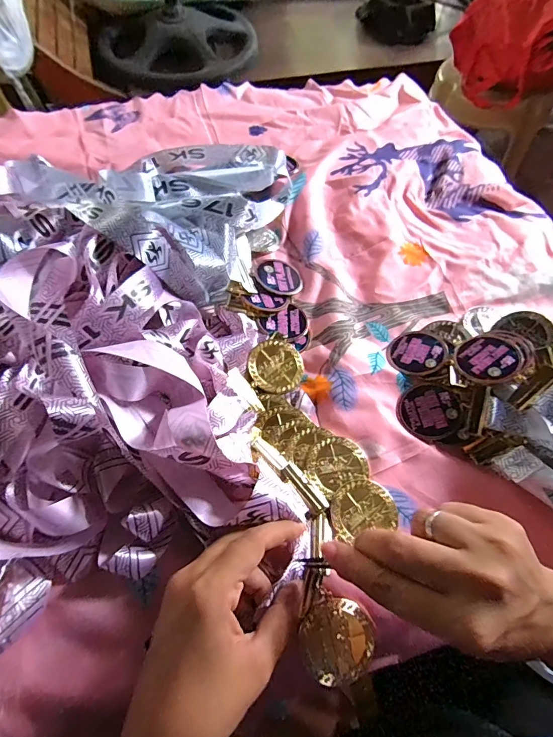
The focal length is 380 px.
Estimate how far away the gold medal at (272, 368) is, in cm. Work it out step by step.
Opposite edges: (275, 335), (275, 394)
Physical span ≈ 5.4 cm
Apparent span = 394 - 335 = 59 px
Distance = focal length * physical span / apparent span = 380 * 5.4 / 59 = 34.8 cm
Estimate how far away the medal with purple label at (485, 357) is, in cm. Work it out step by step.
Opposite edges: (454, 360), (524, 359)
Physical span ≈ 6.0 cm
Apparent span = sqrt((524 - 454)^2 + (360 - 359)^2) = 70 px
Distance = focal length * physical span / apparent span = 380 * 6.0 / 70 = 32.6 cm
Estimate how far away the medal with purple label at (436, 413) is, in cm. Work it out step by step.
Opposite edges: (396, 413), (467, 413)
Physical span ≈ 6.1 cm
Apparent span = 467 - 396 = 71 px
Distance = focal length * physical span / apparent span = 380 * 6.1 / 71 = 32.6 cm
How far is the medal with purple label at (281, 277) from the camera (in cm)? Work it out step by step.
Opposite edges: (255, 268), (302, 287)
Physical span ≈ 5.3 cm
Apparent span = sqrt((302 - 255)^2 + (287 - 268)^2) = 51 px
Distance = focal length * physical span / apparent span = 380 * 5.3 / 51 = 39.5 cm
